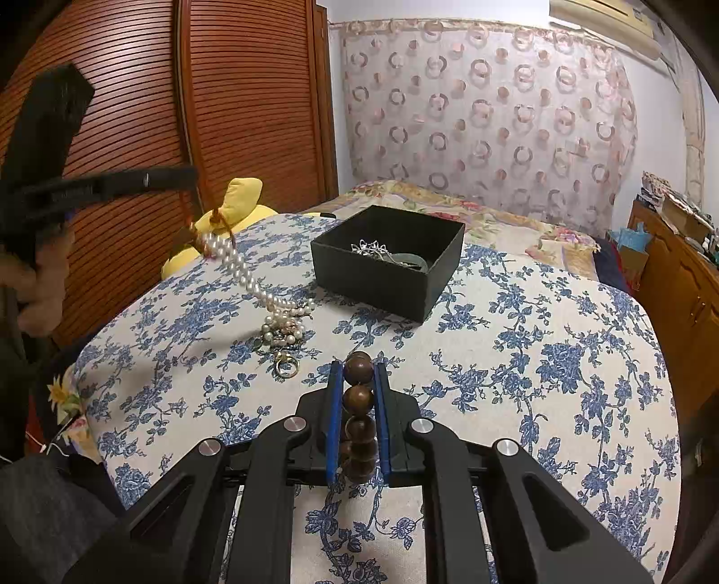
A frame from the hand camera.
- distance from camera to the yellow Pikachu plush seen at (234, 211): 665 millimeters
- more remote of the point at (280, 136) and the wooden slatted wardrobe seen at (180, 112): The point at (280, 136)
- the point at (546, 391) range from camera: 180 millimeters
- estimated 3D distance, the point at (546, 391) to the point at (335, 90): 2433 millimeters
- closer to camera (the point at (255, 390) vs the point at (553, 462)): The point at (553, 462)
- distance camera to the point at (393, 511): 129 millimeters
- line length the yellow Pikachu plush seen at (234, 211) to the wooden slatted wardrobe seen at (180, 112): 460 millimeters
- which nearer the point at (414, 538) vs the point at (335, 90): The point at (414, 538)
